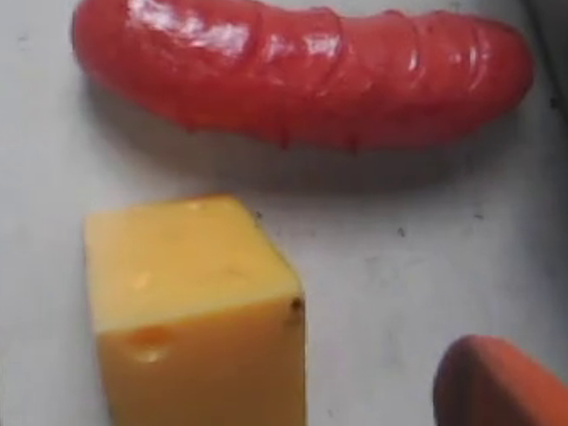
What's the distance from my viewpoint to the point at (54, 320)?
0.170 m
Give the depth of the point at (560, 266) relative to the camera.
0.199 m
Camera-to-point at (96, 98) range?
0.175 m
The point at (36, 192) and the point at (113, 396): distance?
0.055 m
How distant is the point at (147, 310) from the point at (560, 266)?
0.110 m
